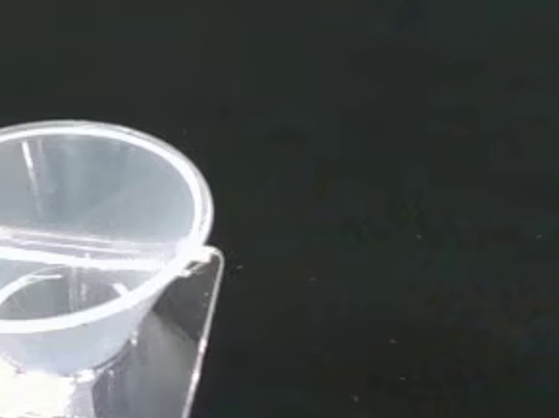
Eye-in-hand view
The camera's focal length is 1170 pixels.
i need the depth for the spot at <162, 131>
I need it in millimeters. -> 727
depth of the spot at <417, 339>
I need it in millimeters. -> 596
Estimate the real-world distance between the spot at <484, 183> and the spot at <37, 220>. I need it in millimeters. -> 387
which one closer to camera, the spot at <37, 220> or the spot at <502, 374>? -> spot at <37, 220>
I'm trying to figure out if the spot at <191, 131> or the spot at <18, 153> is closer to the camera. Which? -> spot at <18, 153>
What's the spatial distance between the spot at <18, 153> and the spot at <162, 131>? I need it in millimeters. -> 381
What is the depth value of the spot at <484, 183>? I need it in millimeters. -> 693
